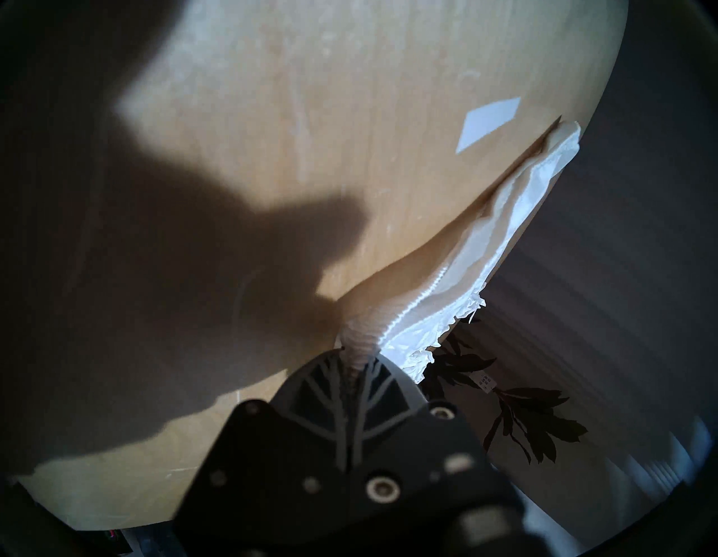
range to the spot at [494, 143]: 5 in
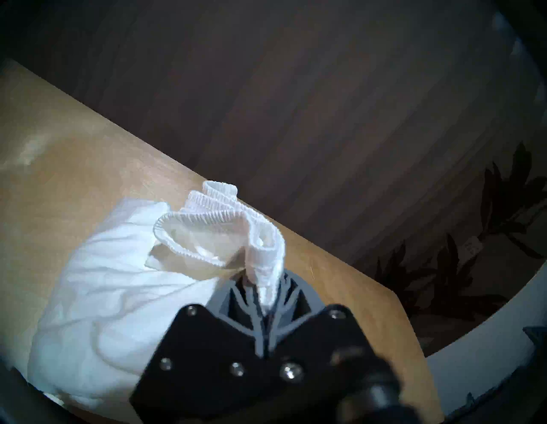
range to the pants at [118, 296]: 5 in
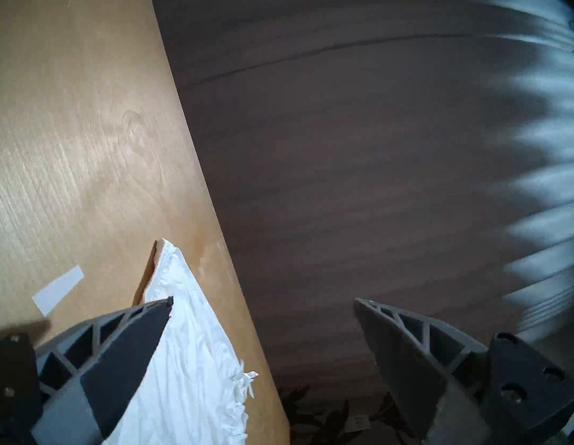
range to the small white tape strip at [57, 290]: 5 in
